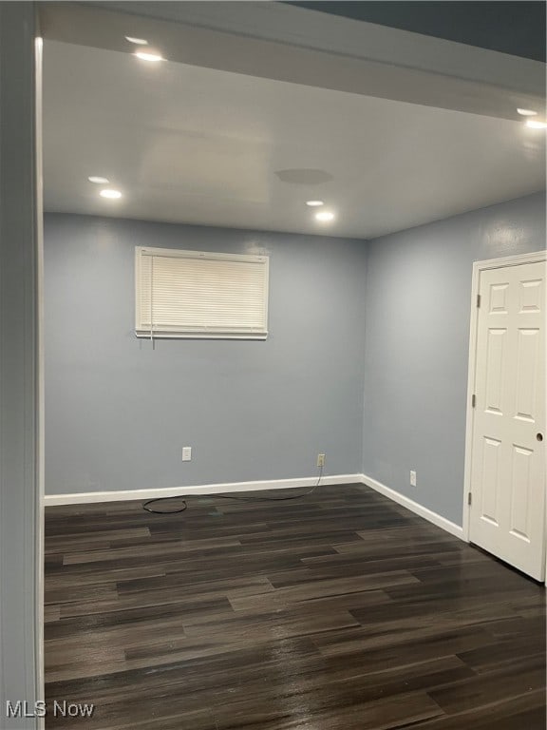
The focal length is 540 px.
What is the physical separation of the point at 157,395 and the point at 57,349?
2.98ft

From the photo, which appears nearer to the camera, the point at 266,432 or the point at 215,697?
the point at 215,697

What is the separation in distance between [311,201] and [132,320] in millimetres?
1870

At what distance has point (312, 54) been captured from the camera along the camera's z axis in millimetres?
1253

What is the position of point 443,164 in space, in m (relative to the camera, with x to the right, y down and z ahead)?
(0.91, -1.07, 2.88)

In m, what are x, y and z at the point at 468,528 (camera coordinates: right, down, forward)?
(1.44, 1.21, 3.97)

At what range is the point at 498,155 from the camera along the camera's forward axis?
8.86 feet

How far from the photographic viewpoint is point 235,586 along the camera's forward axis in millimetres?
3199

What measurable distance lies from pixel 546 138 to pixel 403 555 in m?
2.69

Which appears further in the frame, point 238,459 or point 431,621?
point 238,459

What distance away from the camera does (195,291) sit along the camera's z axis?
4.79m

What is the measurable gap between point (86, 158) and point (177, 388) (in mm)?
2295

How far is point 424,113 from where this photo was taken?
222 centimetres

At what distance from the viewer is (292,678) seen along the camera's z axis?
2.35 m

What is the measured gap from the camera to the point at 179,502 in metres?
4.72

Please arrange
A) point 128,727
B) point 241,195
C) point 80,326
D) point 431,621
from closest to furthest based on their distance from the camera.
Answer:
point 128,727 < point 431,621 < point 241,195 < point 80,326

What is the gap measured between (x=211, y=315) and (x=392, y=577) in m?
2.66

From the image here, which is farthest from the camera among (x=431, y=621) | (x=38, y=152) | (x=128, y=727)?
(x=431, y=621)

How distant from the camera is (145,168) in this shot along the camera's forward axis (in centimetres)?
310

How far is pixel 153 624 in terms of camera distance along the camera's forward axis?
2.76 meters

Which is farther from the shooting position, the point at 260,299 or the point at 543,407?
the point at 260,299

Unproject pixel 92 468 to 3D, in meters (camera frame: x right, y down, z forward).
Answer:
(-1.55, 0.88, 4.60)

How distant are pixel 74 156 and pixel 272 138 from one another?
3.67 feet
